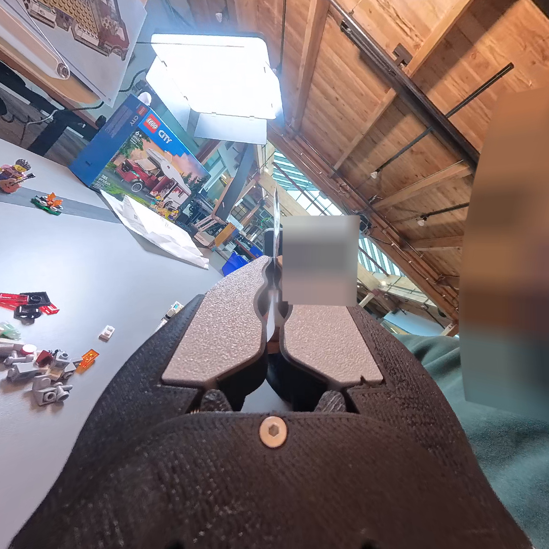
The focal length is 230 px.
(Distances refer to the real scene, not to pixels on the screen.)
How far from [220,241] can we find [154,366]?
1.281 meters

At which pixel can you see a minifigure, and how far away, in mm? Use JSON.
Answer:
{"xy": [15, 175], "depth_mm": 287}

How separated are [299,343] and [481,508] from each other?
0.049 m

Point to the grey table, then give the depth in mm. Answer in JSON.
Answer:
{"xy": [74, 267], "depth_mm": 268}

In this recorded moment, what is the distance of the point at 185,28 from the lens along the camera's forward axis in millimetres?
498

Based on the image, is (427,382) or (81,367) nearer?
(427,382)

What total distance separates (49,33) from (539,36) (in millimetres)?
3030

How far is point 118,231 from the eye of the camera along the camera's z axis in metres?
0.441

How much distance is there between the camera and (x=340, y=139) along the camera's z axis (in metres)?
4.373

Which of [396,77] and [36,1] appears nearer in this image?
[36,1]

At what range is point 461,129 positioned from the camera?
102.75 inches

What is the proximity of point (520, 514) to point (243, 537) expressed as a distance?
29.0 centimetres

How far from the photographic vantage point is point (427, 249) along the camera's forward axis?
455.7cm

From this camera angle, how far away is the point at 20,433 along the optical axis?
127 millimetres

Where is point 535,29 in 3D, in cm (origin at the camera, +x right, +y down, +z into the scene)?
(190.7, -179.4, 168.5)

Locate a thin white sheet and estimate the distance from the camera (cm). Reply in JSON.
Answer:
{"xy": [275, 208], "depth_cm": 17.7}

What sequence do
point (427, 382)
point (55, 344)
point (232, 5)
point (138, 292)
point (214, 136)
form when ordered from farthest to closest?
point (232, 5)
point (214, 136)
point (138, 292)
point (55, 344)
point (427, 382)

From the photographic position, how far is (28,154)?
420 mm

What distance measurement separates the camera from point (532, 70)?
1.853m

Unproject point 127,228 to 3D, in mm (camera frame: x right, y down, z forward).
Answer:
(-311, -97, 487)
